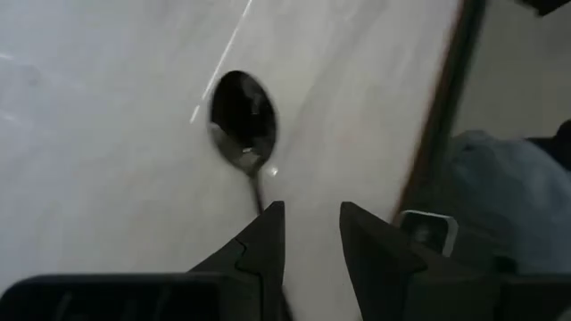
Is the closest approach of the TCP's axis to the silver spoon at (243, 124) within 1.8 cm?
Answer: nope
